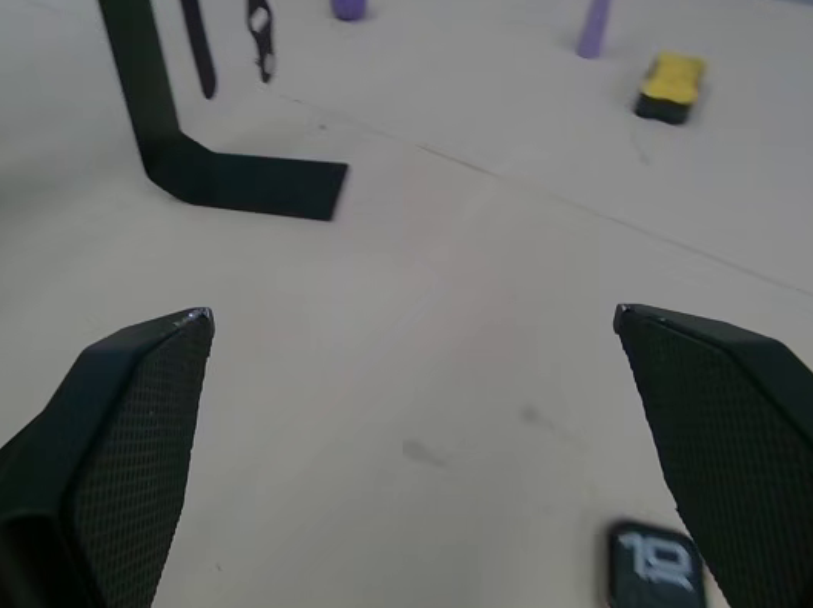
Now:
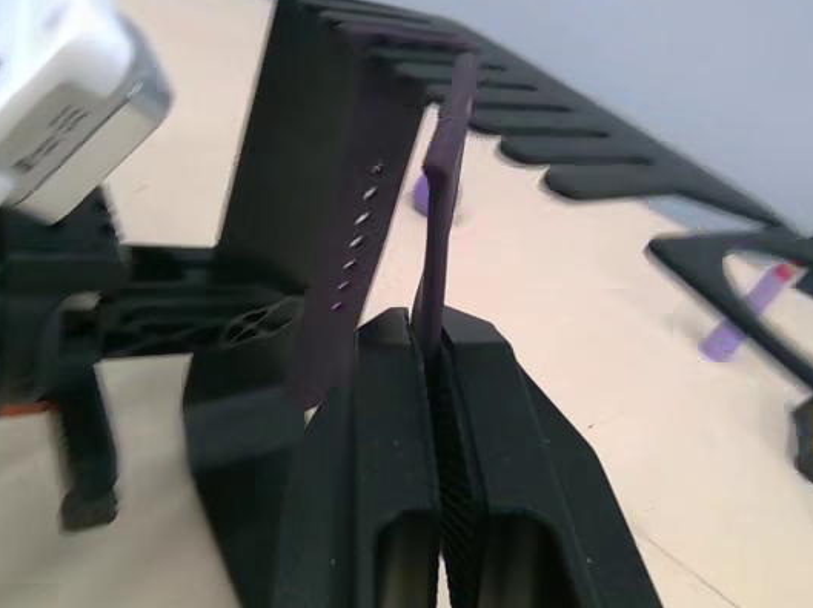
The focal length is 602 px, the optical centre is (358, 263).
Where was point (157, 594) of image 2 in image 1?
[163, 238]
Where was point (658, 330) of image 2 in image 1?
[534, 46]
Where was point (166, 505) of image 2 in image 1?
[163, 205]
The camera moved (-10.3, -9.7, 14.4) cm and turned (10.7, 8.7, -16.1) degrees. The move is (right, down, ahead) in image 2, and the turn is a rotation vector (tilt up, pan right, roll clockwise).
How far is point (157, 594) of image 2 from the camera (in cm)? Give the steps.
Same point in image 1: (163, 238)
Lens distortion: small
Corrected for the turn = (163, 238) rotated by (-10.7, -8.7, 16.1) degrees = (56, 281)
Parallax in y = 281 − 594 = -313 px
Pixels from centre = 281 − 263 = 18 px
Depth = (focal length × move down − pixels from centre × move ahead) / parallax = (602 × (-9.7) − 18 × 14.4) / (-313) = (-5839.4 − 259.2) / (-313) = -6098.6 / (-313) = 19.5 cm
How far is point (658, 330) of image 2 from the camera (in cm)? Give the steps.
Same point in image 1: (534, 46)
Lens distortion: small
Corrected for the turn = (534, 46) rotated by (-10.7, -8.7, 16.1) degrees = (468, 210)
Parallax in x = 468 − 658 = -190 px
Pixels from centre = 468 − 358 = 110 px
Depth = (focal length × move right − pixels from centre × move ahead) / parallax = (602 × (-10.3) − 110 × 14.4) / (-190) = (-6200.6 − 1584) / (-190) = -7784.6 / (-190) = 41.0 cm
